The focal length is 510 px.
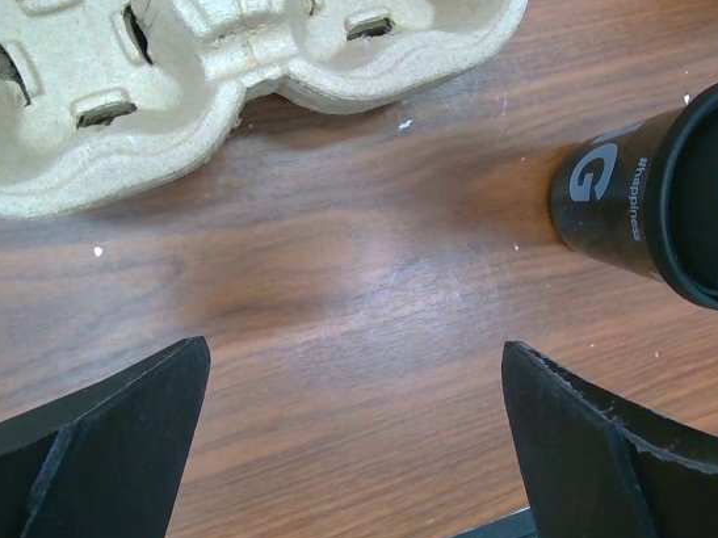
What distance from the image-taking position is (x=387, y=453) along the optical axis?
271 millimetres

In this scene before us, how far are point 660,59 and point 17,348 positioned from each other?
0.36m

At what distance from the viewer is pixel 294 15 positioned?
0.18 meters

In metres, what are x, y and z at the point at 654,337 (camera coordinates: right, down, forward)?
(0.180, 0.042, 0.303)

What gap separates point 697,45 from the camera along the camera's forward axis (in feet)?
0.93

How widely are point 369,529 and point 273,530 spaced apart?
0.05 meters

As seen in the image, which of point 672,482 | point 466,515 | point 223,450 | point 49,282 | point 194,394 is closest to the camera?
point 672,482

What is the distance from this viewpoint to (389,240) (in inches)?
10.06

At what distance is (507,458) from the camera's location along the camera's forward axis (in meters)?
0.29

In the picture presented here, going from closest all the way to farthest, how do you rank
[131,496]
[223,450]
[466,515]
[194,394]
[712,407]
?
[131,496], [194,394], [223,450], [466,515], [712,407]

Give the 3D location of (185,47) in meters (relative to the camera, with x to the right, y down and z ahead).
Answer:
(-0.056, -0.072, 0.168)

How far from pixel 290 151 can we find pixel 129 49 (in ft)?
0.25

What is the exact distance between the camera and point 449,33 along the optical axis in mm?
178

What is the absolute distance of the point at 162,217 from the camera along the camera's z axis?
230 mm

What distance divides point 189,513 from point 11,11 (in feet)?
0.73

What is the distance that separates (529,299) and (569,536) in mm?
194

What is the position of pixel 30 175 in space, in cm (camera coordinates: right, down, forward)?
(-9.9, -2.8, 15.7)

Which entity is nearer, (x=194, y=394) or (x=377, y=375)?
(x=194, y=394)

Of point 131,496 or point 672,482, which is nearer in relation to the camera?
point 672,482

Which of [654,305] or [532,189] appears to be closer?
[532,189]

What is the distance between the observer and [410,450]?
0.27 meters

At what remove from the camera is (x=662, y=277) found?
0.640 ft

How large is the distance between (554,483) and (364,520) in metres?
0.20
